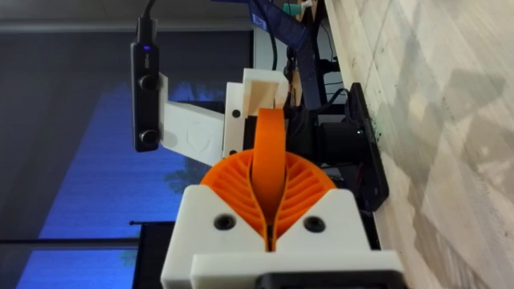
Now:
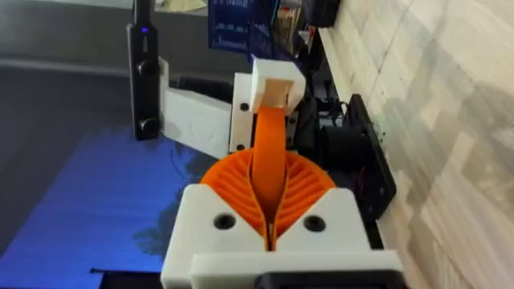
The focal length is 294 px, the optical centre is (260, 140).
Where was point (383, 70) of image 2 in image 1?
[380, 68]
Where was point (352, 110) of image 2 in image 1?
[352, 99]
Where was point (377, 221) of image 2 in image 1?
[374, 213]
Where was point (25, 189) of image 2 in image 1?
[59, 153]
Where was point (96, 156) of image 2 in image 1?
[117, 117]
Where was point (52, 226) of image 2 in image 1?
[90, 186]
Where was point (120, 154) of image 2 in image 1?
hidden
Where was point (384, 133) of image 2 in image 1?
[380, 134]
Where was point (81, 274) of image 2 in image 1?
[121, 227]
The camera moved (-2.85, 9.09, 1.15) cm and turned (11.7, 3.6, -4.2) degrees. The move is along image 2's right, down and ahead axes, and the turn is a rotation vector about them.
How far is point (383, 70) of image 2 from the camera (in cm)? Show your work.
Match in image 1: (380, 68)
Lens distortion: small
With the camera's turn undone = (380, 68) rotated by (-11.7, -3.6, 4.2) degrees = (359, 138)
Disparity in y = 138 - 70 = 68 px
Pixels from centre = 138 - 140 = -2 px
Depth = (focal length * move down - pixels from centre * move ahead) / disparity = (294 * 9.09 - (-2) * 1.15) / 68 = (2672.46 - (-2.3)) / 68 = 2674.76 / 68 = 39.3 cm
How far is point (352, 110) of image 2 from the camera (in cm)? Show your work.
Match in image 1: (352, 99)
Lens distortion: small
With the camera's turn undone = (352, 99) rotated by (-11.7, -3.6, 4.2) degrees = (332, 166)
Disparity in y = 166 - 110 = 56 px
Pixels from centre = 166 - 140 = 26 px
Depth = (focal length * move down - pixels from centre * move ahead) / disparity = (294 * 9.09 - 26 * 1.15) / 56 = (2672.46 - 29.9) / 56 = 2642.56 / 56 = 47.2 cm
